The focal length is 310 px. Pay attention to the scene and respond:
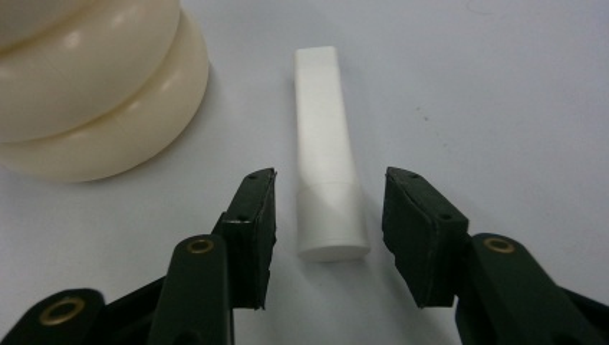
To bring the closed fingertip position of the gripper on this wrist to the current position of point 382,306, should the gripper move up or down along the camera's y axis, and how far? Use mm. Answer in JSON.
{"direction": "down", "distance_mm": 41}

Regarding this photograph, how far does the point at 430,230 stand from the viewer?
70 millimetres

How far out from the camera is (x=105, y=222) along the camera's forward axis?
0.130 meters

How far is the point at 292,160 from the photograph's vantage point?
13.6 centimetres

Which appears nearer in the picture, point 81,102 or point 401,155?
point 81,102

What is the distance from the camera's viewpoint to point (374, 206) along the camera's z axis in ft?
0.408

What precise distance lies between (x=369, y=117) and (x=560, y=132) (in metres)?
0.081

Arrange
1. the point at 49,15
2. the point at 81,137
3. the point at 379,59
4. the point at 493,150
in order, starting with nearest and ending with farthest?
the point at 49,15 → the point at 81,137 → the point at 493,150 → the point at 379,59

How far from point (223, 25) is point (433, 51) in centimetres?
11.5

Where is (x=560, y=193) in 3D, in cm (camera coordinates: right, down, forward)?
(10.0, 0.8, 12.1)

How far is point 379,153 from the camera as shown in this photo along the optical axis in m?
0.134

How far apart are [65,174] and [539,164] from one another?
7.41 inches

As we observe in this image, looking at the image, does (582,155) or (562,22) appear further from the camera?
(562,22)

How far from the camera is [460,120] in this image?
0.454 feet

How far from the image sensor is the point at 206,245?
6.9cm

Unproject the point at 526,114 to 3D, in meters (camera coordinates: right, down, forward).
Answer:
(0.098, -0.026, 0.137)

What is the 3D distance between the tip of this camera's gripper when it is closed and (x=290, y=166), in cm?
2.8

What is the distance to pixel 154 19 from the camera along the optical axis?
10.3 cm

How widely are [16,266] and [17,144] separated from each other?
5.4 cm

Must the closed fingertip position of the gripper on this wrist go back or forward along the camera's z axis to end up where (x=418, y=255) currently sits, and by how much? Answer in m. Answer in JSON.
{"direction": "back", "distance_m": 0.037}

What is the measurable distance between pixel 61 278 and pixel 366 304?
11.8 cm

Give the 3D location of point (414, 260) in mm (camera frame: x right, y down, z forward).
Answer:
(27, 22, 77)

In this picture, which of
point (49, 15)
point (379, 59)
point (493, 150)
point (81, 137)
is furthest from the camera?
point (379, 59)

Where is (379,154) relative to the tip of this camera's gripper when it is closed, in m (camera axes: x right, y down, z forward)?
(0.024, -0.014, 0.022)

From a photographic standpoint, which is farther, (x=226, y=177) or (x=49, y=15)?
(x=226, y=177)

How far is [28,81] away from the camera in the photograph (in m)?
0.085

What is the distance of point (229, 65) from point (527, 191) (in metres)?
0.148
